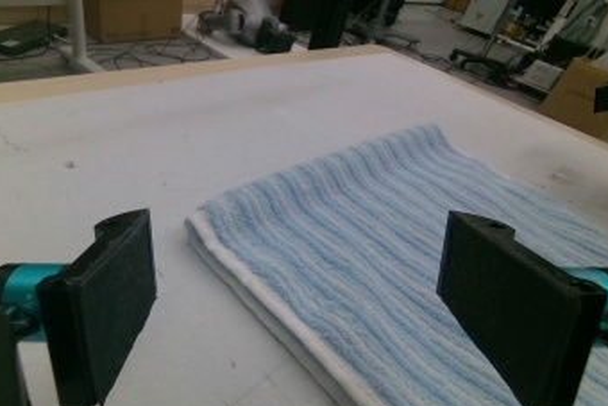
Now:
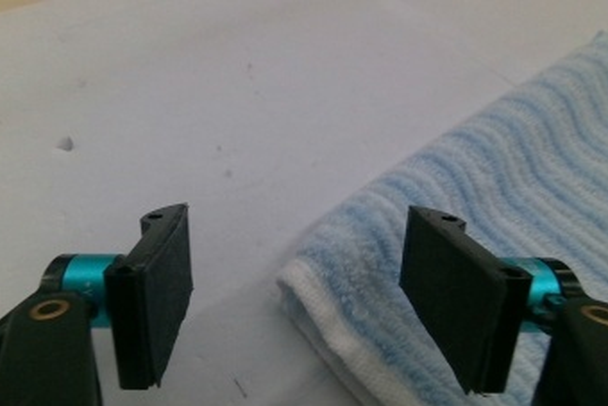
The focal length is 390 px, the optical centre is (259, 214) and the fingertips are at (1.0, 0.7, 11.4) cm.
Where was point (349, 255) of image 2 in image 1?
[222, 209]
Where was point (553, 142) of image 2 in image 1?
[353, 175]
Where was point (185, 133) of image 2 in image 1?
[141, 164]
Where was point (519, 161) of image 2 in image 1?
[329, 181]
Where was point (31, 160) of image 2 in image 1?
[47, 171]
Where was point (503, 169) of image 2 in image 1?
[318, 183]
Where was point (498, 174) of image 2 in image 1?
[315, 185]
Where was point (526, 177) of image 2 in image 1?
[334, 190]
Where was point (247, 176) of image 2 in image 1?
[176, 185]
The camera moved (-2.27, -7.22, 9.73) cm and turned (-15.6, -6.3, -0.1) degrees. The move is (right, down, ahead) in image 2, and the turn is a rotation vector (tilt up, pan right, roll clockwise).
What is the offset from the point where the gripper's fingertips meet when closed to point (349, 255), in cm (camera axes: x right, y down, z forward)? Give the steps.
Match in image 1: (222, 209)
Lens distortion: small
With the camera's turn undone = (222, 209) rotated by (15.6, 6.3, 0.1) degrees = (265, 100)
Parallax in y = 100 - 255 = -155 px
Pixels from centre = 100 - 214 = -114 px
Depth = (focal length * move down - pixels from centre * move ahead) / parallax = (390 * (-7.22) - (-114) * 9.73) / (-155) = (-2815.8 - (-1109.22)) / (-155) = -1706.58 / (-155) = 11.0 cm
Right of the camera = (x - centre x) * depth / focal length = (349 - 259) * 11.0 / 390 = 2.5 cm
Down from the camera = (y - centre y) * depth / focal length = (255 - 214) * 11.0 / 390 = 1.2 cm
From the fingertips = (right, down, depth) - fingertips = (2.5, 1.2, 11.0) - (1.0, 0.7, 11.4) = (1.5, 0.5, -0.4) cm
Between the fingers? yes
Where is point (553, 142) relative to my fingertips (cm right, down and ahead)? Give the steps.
Match in image 1: (353, 175)
Lens distortion: small
With the camera's turn undone = (353, 175) rotated by (15.6, 6.3, 0.1) degrees = (409, 58)
Parallax in x = 409 - 553 = -144 px
Pixels from centre = 409 - 259 = 150 px
Depth = (focal length * move right - pixels from centre * move ahead) / parallax = (390 * (-2.27) - 150 * 9.73) / (-144) = (-885.3 - 1459.5) / (-144) = -2344.8 / (-144) = 16.3 cm
Right of the camera: about 12.5 cm
Down from the camera: about -3.1 cm
From the fingertips = (right, down, depth) - fingertips = (12.5, -3.1, 16.3) - (1.0, 0.7, 11.4) = (11.5, -3.8, 4.9) cm
Between the fingers? no
